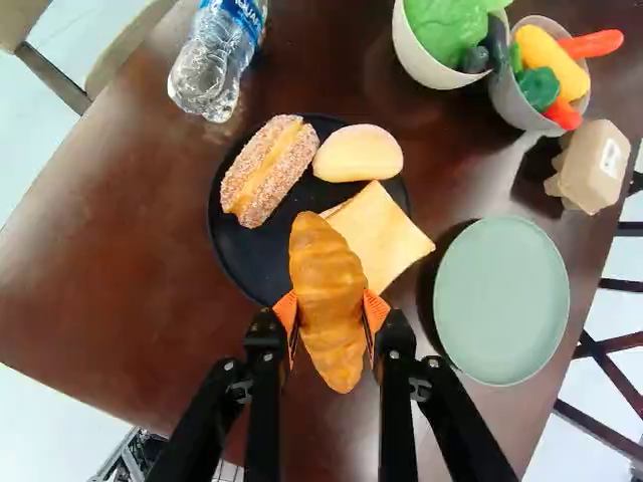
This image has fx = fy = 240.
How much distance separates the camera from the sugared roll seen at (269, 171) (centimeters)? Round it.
It's roughly 24 centimeters from the lens.
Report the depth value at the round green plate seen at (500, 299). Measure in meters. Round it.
It's 0.37 meters away.
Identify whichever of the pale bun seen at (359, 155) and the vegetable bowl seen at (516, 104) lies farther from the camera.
Farther: the vegetable bowl
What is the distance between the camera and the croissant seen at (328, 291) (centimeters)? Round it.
It's roughly 16 centimeters from the lens.
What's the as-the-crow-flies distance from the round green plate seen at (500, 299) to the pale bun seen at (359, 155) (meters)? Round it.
My estimate is 0.31 meters.
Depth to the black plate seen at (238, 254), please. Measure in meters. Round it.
About 0.28 meters from the camera.
